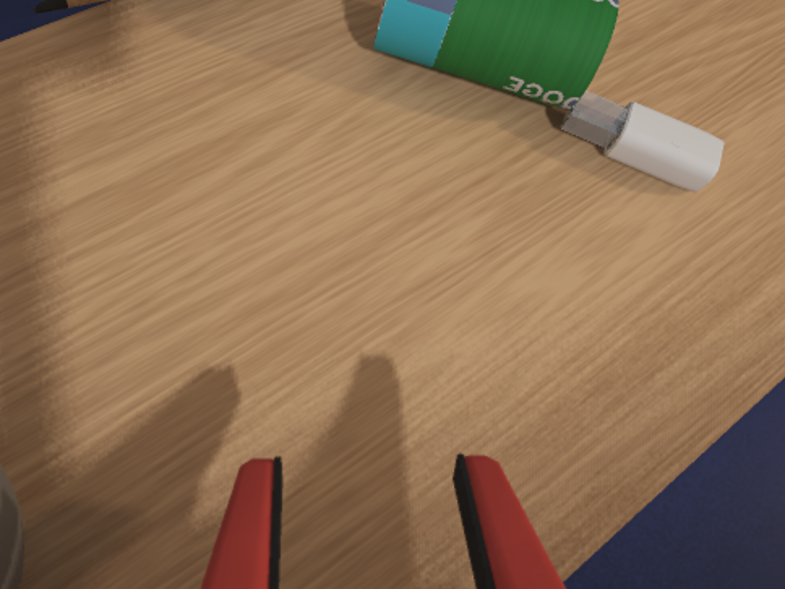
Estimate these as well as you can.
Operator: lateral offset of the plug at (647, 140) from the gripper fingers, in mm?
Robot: Looks like 86 mm right.
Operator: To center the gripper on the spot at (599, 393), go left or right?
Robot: Right for the spot at (599, 393).
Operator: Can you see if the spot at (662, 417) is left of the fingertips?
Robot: No.
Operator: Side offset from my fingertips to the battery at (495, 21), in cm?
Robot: 4.0 cm right, approximately.
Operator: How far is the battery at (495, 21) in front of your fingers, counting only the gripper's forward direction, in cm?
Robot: Around 10.6 cm to go.
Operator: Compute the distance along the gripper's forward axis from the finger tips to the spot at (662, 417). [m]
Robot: 0.034 m forward.
